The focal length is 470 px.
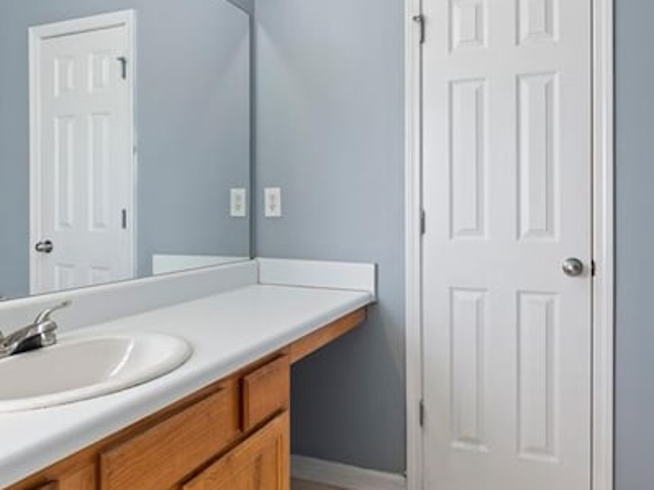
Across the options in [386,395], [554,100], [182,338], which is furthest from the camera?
[386,395]

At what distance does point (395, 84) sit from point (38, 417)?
58.1 inches

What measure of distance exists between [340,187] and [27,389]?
1.18m

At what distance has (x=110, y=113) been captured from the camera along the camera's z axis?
153 cm

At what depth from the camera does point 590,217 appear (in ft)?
4.83

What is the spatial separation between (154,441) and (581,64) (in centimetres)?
160

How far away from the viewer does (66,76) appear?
54.5 inches

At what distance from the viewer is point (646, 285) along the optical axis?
4.64ft

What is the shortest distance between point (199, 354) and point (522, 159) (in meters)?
1.20

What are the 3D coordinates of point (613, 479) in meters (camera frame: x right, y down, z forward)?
(0.97, 0.79, 1.51)

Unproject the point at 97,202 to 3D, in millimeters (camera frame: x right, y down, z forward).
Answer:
(-666, -133, 1493)

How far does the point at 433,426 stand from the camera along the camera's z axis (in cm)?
180

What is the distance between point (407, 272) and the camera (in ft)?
5.87

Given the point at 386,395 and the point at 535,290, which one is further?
the point at 386,395

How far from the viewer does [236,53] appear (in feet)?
6.55

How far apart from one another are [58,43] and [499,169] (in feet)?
4.59

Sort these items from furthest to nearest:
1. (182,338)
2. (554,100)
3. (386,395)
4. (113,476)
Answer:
1. (386,395)
2. (554,100)
3. (182,338)
4. (113,476)

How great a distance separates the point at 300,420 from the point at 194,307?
2.54 feet

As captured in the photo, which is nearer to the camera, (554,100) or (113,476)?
(113,476)

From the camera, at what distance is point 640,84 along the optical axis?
137cm

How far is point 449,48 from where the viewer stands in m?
1.64

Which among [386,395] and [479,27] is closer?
[479,27]

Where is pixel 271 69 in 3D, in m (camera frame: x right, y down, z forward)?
(-0.23, -0.76, 2.03)
